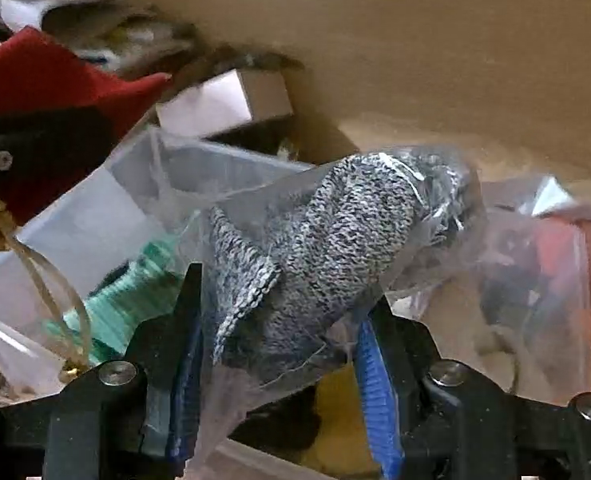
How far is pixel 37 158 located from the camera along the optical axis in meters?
0.120

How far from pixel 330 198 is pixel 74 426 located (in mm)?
70

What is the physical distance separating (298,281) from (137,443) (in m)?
0.044

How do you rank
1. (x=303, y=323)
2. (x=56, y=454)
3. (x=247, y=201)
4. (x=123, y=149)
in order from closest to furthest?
(x=56, y=454) < (x=303, y=323) < (x=247, y=201) < (x=123, y=149)

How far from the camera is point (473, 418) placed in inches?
2.83

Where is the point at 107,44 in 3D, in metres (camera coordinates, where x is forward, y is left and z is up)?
(0.312, 0.134, 0.136)

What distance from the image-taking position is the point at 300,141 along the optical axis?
15.34 inches

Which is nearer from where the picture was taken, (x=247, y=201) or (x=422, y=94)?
(x=247, y=201)

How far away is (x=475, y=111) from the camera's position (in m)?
0.320

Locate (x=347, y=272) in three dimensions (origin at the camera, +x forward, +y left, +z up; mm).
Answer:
(100, -10, -7)

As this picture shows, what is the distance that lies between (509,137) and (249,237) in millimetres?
275

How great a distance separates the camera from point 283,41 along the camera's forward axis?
343mm

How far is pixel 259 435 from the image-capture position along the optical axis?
0.180 m

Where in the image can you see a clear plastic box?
(99,240)

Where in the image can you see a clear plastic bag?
(331, 240)

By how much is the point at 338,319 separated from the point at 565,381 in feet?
0.445

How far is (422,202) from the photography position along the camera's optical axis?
0.106 meters

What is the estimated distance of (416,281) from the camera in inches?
4.24

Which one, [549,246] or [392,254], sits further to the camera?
[549,246]
